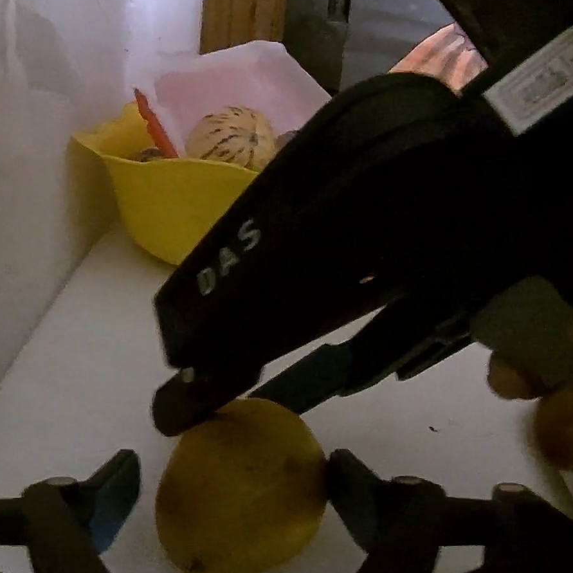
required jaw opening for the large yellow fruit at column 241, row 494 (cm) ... 5.7
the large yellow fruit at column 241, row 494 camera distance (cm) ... 12.8
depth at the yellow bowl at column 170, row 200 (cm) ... 27.6
